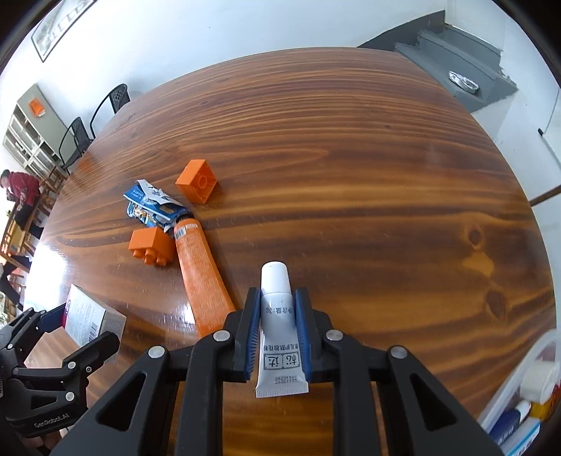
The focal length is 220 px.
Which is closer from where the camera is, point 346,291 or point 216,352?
point 216,352

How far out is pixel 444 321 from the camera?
112mm

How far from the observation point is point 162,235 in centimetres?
16.1

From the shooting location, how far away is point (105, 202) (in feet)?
0.82

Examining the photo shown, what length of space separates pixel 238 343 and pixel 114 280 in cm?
18.8

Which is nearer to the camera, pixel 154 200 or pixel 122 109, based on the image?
pixel 154 200

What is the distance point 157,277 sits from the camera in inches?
6.74

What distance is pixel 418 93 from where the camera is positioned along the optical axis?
24.4cm

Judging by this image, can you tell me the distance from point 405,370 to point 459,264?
12.9 cm

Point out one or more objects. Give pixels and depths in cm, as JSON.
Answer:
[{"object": "white tube", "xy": [279, 329], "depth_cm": 10.0}]

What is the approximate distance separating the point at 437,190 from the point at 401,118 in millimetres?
124

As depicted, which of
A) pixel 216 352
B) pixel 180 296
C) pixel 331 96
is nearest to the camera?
pixel 216 352

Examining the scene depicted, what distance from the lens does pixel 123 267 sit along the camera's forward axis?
18.5cm

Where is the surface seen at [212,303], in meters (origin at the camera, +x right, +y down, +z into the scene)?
(-0.043, 0.042, 0.136)

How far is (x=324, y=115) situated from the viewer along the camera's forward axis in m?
0.23

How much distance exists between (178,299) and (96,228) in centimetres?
20.0

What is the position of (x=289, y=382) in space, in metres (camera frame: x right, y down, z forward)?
(0.006, 0.070, 0.090)

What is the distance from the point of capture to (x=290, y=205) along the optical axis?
0.585ft
